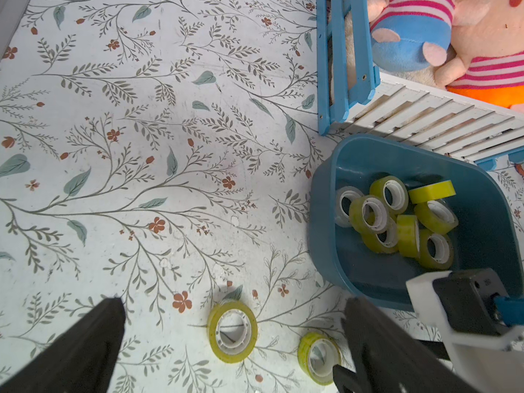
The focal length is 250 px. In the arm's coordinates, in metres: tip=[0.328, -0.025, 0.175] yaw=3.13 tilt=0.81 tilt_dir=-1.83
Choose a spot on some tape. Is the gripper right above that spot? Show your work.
Tape: pixel (232, 326)
Where the gripper would land: (201, 276)
Offset right in the picture ≈ 0.034 m
Offset up in the picture ≈ -0.046 m
Picture right, in the arm's axes = (cos(yaw), sin(yaw)) = (cos(3.13), sin(3.13)) = (-1.000, 0.012)
Picture up, in the arm's axes = (-sin(yaw), cos(yaw)) = (-0.012, -1.000)
Move = offset right × picture right + offset up × picture up = 0.034 × (-1.000, 0.012) + (-0.046) × (-0.012, -1.000) = (-0.033, 0.046) m
New position = tip + move = (0.328, -0.025) + (-0.033, 0.046) = (0.295, 0.021) m
Distance to move = √((-0.033)² + 0.046²) = 0.057 m
Lined up (within 0.02 m)? 0.057 ≥ 0.02, so no
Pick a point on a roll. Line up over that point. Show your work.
Roll: pixel (437, 216)
Where the gripper would land: (201, 276)
Offset right in the picture ≈ 0.309 m
Offset up in the picture ≈ 0.062 m
Picture right, in the arm's axes = (cos(yaw), sin(yaw)) = (cos(3.13), sin(3.13)) = (-1.000, 0.012)
Picture up, in the arm's axes = (-sin(yaw), cos(yaw)) = (-0.012, -1.000)
Move = offset right × picture right + offset up × picture up = 0.309 × (-1.000, 0.012) + 0.062 × (-0.012, -1.000) = (-0.310, -0.058) m
New position = tip + move = (0.328, -0.025) + (-0.310, -0.058) = (0.018, -0.083) m
Distance to move = √((-0.310)² + (-0.058)²) = 0.315 m
Lined up already (within 0.02 m)? 0.315 ≥ 0.02, so no
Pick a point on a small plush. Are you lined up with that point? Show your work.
Small plush: pixel (496, 72)
Where the gripper would land: (201, 276)
Offset right in the picture ≈ 0.344 m
Offset up in the picture ≈ 0.218 m
Picture right, in the arm's axes = (cos(yaw), sin(yaw)) = (cos(3.13), sin(3.13)) = (-1.000, 0.012)
Picture up, in the arm's axes = (-sin(yaw), cos(yaw)) = (-0.012, -1.000)
Move = offset right × picture right + offset up × picture up = 0.344 × (-1.000, 0.012) + 0.218 × (-0.012, -1.000) = (-0.347, -0.214) m
New position = tip + move = (0.328, -0.025) + (-0.347, -0.214) = (-0.019, -0.239) m
Distance to move = √((-0.347)² + (-0.214)²) = 0.408 m
Lined up (within 0.02 m)? 0.408 ≥ 0.02, so no
